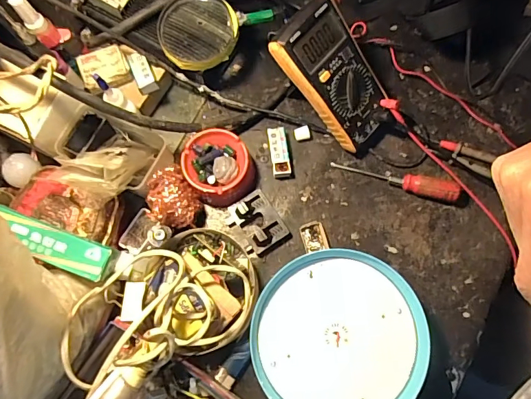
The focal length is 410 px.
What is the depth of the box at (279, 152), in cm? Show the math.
Edges: (275, 128), (283, 177)
True size ≈ 6.4 cm
Apparent size = √((283 − 275)² + (177 − 128)²) = 50 px
Distance from the camera = focal length × true size / apparent size = 410 × 6.4 / 50 = 52.5 cm
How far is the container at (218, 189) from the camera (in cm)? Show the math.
Edges: (195, 133), (242, 198)
True size ≈ 9.8 cm
Apparent size = √((242 − 195)² + (198 − 133)²) = 80 px
Distance from the camera = focal length × true size / apparent size = 410 × 9.8 / 80 = 50.2 cm
